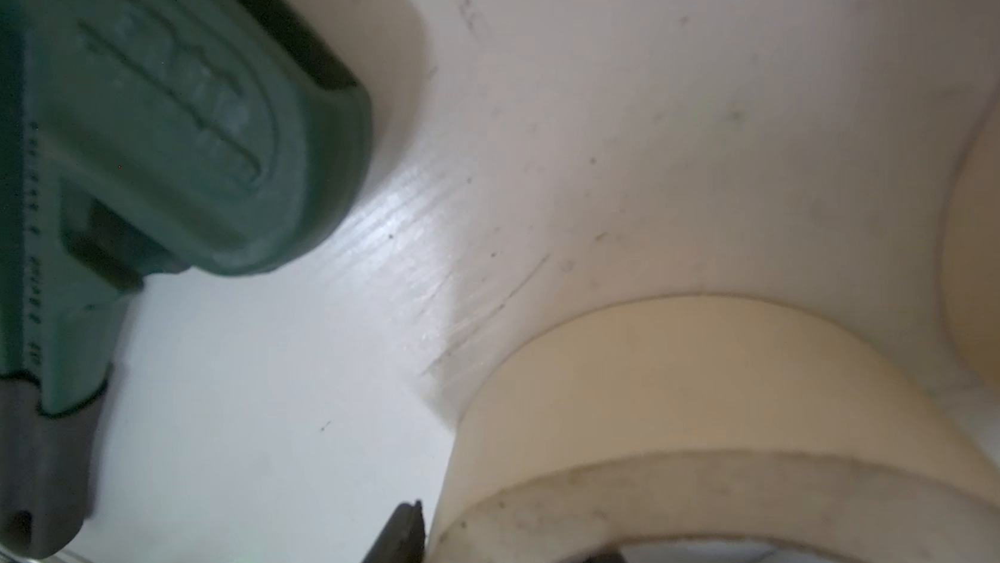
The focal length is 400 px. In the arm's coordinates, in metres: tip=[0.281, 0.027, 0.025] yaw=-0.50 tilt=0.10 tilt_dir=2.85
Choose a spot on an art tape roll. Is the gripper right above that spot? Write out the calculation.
Art tape roll: at (705, 434)
Spot straight below the gripper: (495, 523)
Offset right in the picture ≈ 0.030 m
Offset up in the picture ≈ 0.049 m
Picture right, in the arm's axes = (cos(yaw), sin(yaw)) = (cos(-0.50), sin(-0.50)) = (0.878, -0.479)
Picture up, in the arm's axes = (-sin(yaw), cos(yaw)) = (0.479, 0.878)
Move = offset right · picture right + offset up · picture up = 0.030 · (0.878, -0.479) + 0.049 · (0.479, 0.878) = (0.050, 0.029) m
Target = tip + move = (0.281, 0.027) + (0.050, 0.029) = (0.331, 0.056) m
Length of the move = √(0.050² + 0.029²) = 0.058 m
Lined up (within 0.02 m)? 0.058 ≥ 0.02, so no
